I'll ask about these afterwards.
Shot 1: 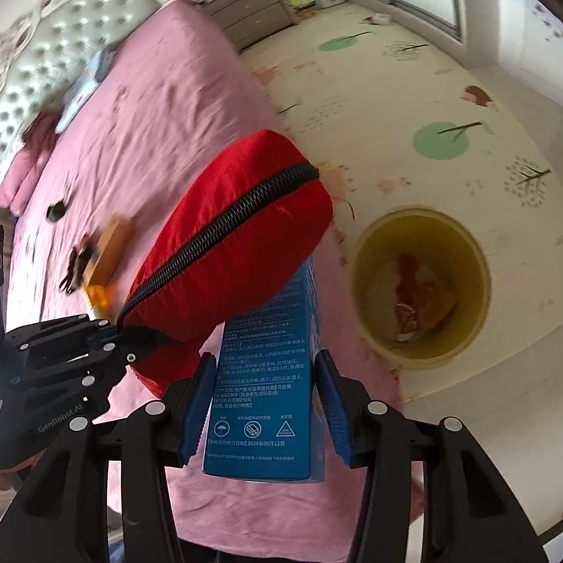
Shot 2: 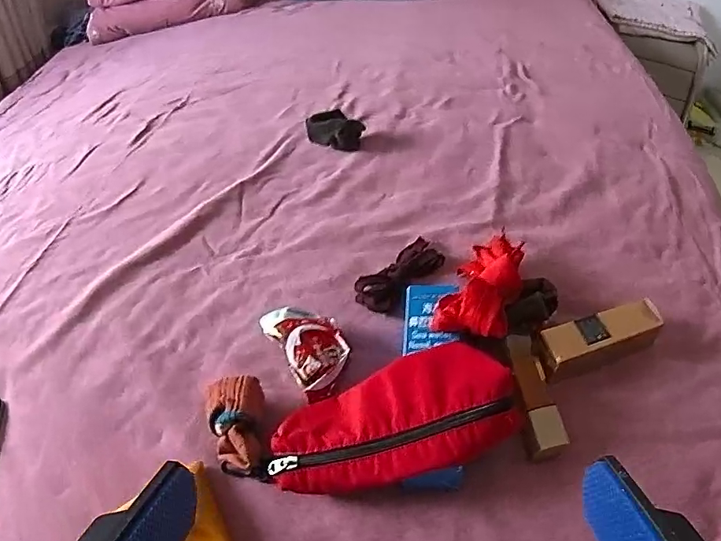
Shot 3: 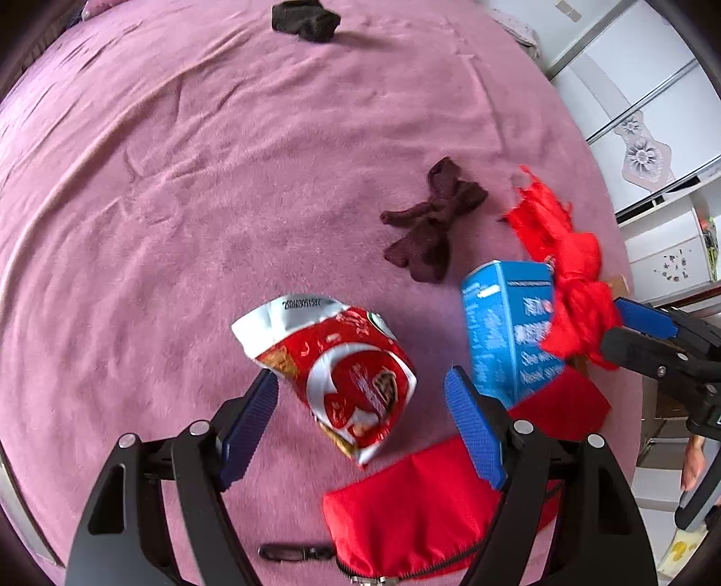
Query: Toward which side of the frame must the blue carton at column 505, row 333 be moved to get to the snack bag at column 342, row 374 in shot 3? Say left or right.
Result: Left
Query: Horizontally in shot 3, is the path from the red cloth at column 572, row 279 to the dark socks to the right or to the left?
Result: Left
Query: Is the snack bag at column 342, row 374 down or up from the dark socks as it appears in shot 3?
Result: Down
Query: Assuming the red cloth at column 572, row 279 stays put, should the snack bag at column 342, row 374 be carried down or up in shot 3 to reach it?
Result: Up
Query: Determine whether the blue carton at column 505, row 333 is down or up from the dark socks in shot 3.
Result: Down
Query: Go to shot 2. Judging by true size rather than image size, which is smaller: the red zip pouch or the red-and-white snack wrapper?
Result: The red-and-white snack wrapper
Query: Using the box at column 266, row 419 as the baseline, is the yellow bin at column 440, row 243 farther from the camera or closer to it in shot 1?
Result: Farther
